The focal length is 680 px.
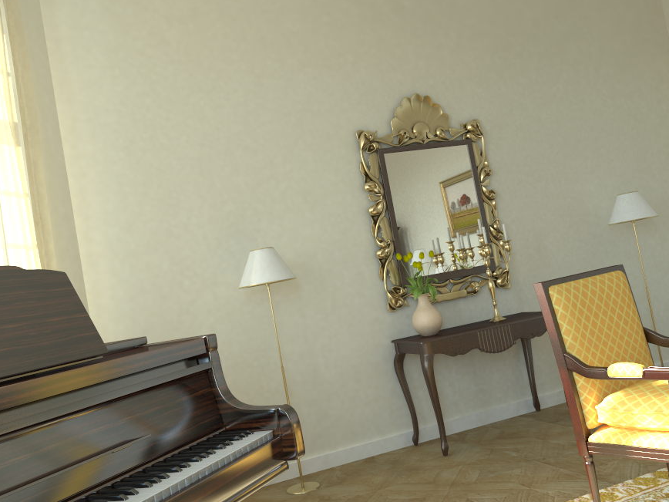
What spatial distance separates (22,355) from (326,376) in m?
3.34

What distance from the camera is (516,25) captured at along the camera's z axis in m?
5.70

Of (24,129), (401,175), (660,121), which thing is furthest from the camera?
(660,121)

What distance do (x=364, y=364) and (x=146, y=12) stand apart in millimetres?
2877

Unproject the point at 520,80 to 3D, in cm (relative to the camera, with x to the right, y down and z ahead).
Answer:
(154, -141, 565)

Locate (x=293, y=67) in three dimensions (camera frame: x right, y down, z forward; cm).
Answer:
(-30, -134, 498)

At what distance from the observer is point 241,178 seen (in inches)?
187

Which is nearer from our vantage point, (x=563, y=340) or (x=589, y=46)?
(x=563, y=340)

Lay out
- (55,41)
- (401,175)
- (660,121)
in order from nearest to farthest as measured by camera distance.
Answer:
(55,41), (401,175), (660,121)

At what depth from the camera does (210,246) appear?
4.63 m

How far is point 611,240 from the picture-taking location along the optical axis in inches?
228

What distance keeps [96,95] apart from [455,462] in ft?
10.9

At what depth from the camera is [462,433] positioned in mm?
5037

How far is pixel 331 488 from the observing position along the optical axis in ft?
14.0

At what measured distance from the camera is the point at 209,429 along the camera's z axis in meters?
2.05

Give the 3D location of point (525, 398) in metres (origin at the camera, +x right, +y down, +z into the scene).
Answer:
(1.49, 1.15, 5.34)

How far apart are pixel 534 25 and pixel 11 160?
4.24m

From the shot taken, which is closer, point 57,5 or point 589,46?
point 57,5

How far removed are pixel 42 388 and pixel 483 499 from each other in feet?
8.81

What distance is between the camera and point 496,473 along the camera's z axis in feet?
13.1

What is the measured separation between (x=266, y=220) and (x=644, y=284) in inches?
132

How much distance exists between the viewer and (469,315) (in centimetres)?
525

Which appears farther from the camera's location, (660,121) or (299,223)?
(660,121)
